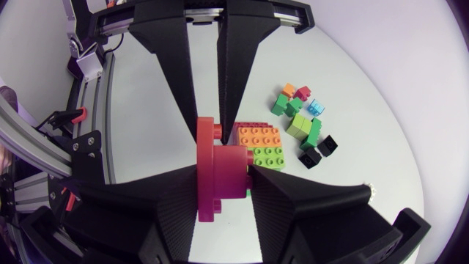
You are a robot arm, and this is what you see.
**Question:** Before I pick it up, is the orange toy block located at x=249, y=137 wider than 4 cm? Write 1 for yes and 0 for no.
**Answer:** 0

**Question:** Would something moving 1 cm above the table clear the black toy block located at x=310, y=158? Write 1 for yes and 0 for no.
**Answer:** 0

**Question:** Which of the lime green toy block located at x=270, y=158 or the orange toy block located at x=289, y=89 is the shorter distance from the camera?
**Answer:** lime green toy block

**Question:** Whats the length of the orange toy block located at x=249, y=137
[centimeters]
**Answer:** 6.2

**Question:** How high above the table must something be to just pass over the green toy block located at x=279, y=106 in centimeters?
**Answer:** 3.0

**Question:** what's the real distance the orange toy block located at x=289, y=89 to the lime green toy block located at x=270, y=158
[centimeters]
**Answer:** 17.5

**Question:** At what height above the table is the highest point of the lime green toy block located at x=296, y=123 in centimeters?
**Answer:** 3.0

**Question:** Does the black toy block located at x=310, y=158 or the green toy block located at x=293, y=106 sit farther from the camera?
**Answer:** green toy block

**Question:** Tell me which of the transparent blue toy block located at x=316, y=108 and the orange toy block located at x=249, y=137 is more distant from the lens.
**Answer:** transparent blue toy block

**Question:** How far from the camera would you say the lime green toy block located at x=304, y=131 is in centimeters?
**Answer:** 28.1

